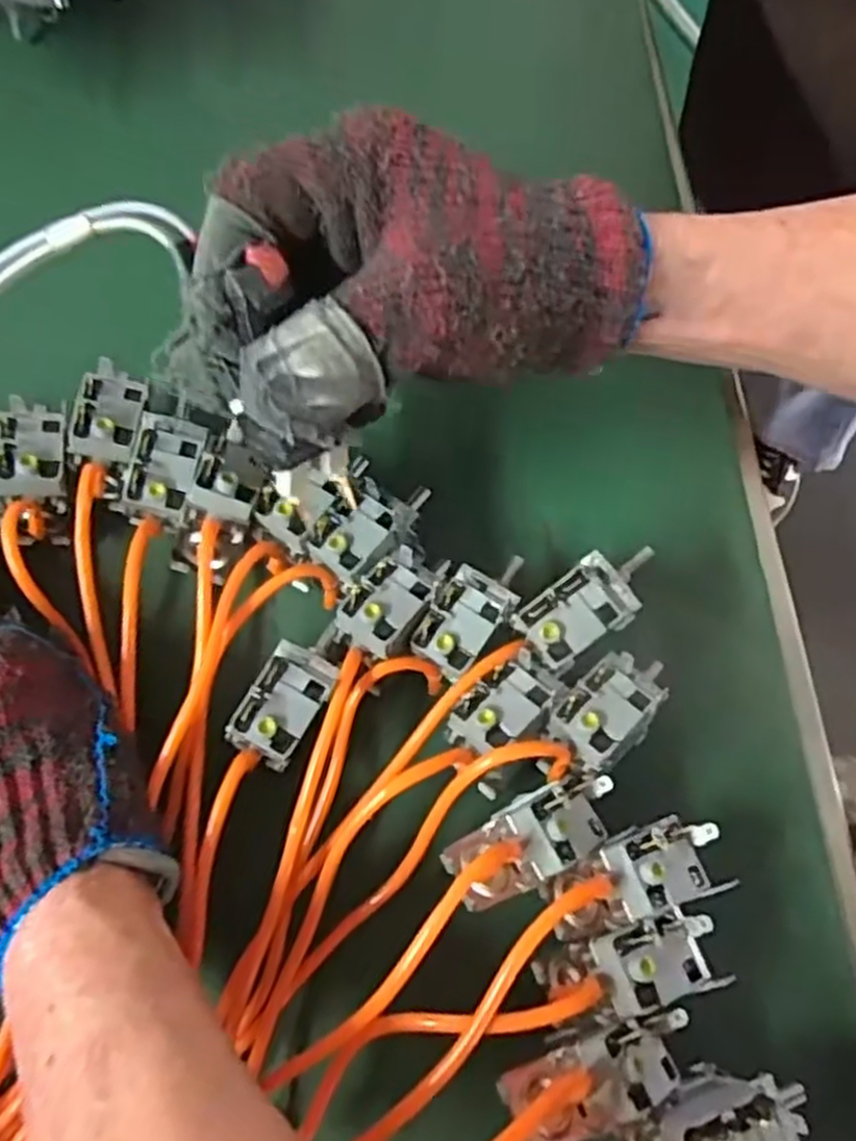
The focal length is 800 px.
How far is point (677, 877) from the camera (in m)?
0.249
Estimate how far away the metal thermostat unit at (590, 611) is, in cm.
27.7
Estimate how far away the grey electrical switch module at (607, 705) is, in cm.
27.2
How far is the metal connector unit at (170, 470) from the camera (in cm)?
30.4
